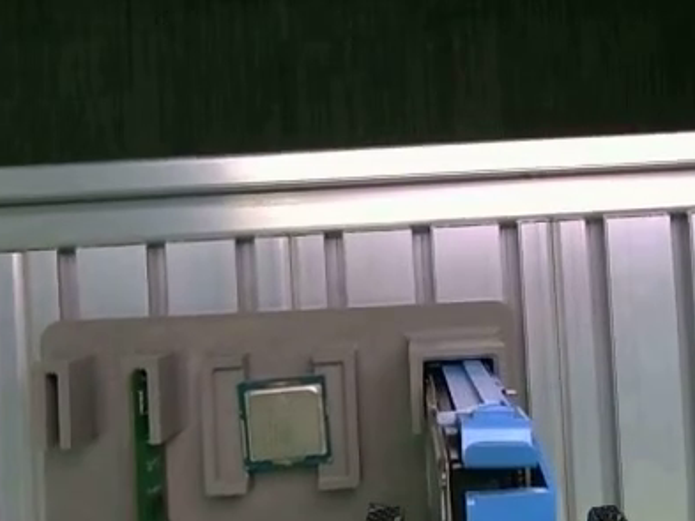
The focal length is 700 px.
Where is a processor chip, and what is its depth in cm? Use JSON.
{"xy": [280, 408], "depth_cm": 29.0}
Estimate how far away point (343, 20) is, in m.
1.102
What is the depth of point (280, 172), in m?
0.312
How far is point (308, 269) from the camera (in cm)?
31.3
